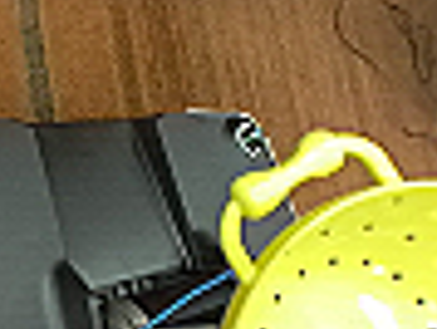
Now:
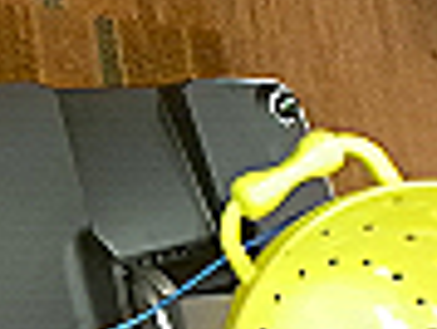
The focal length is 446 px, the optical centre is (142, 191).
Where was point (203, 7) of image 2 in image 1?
[174, 37]
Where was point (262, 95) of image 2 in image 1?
[228, 128]
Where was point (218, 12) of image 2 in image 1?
[188, 42]
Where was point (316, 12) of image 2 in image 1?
[281, 41]
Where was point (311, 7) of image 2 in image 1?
[276, 37]
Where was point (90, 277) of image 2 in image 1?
[67, 309]
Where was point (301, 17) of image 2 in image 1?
[267, 46]
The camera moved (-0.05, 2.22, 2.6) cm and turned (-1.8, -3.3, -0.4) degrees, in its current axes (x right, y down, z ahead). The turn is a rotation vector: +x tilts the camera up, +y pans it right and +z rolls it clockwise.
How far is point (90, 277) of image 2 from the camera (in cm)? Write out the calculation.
Match in image 1: (67, 309)
Lens distortion: small
With the camera's turn undone = (67, 309) rotated by (1.8, 3.3, 0.4) degrees = (93, 293)
Parallax in y = 293 - 277 = 16 px
Pixels from centre = 293 - 191 = 102 px
Depth = (focal length · move down - pixels from centre · move ahead) / parallax = (446 · 2.22 - 102 · 2.6) / 16 = (990.12 - 265.2) / 16 = 724.92 / 16 = 45.3 cm
